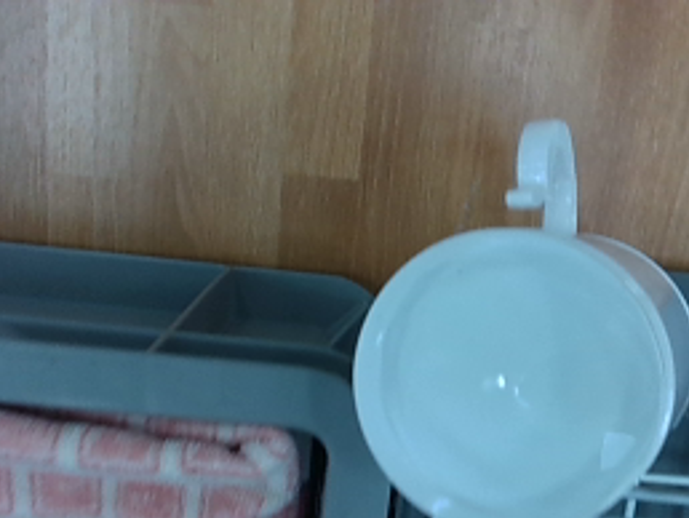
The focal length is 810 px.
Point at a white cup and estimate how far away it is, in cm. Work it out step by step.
Location: (527, 359)
Edges: (421, 254), (653, 459)
Apparent span = sqrt((653 - 421)**2 + (459 - 254)**2) = 310 px
Actual span ~ 6.3 cm
Distance from the camera = focal length * actual span / apparent span = 810 * 6.3 / 310 = 16.5 cm
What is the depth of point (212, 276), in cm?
28.6
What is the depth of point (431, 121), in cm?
28.9
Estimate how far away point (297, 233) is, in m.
0.298
